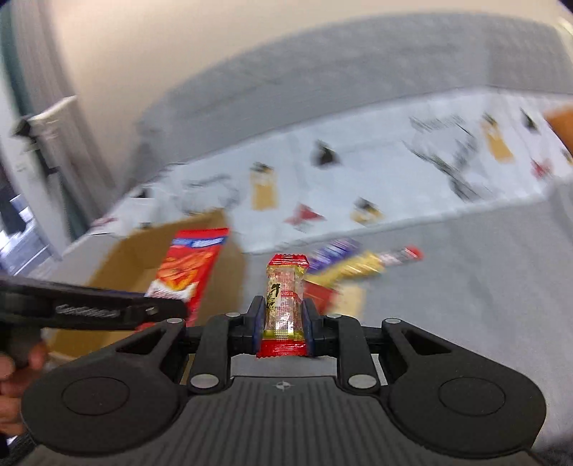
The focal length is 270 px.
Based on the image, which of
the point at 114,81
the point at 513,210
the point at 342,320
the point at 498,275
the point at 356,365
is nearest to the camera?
the point at 356,365

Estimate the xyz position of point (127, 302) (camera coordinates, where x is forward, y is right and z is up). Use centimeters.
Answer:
(13.9, -9.4, -3.7)

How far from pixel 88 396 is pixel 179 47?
1.011 meters

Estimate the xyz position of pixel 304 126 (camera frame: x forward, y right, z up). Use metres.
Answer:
(0.620, 0.051, 0.284)

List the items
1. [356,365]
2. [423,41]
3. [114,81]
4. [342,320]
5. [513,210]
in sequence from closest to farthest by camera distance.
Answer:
[356,365]
[342,320]
[513,210]
[423,41]
[114,81]

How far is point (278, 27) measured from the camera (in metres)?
0.618

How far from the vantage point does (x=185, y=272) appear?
233mm

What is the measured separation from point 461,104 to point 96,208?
4.298ft

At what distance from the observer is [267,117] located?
0.637m

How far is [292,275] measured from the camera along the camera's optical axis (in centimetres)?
15.7

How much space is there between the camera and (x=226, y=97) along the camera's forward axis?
0.646m

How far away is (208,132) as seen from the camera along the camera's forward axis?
0.683 metres

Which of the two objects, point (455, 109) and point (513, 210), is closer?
point (513, 210)

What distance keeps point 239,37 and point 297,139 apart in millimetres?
422

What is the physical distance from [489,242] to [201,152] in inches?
28.38

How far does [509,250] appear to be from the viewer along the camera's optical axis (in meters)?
0.331

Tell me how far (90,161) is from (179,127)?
597 mm

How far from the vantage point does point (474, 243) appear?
37.8cm

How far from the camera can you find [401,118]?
54.5 centimetres

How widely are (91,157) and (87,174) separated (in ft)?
0.299

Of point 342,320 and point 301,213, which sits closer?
point 342,320

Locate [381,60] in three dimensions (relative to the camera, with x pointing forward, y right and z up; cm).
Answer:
(52.0, 24.0, 44.7)

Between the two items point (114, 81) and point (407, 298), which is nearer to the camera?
point (407, 298)
